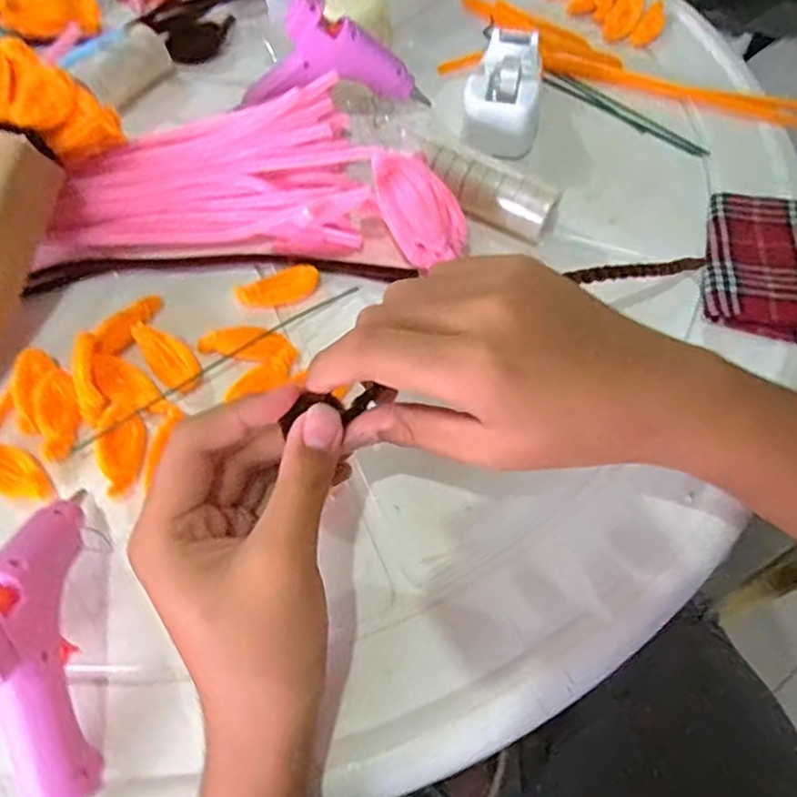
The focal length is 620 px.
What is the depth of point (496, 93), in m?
0.44
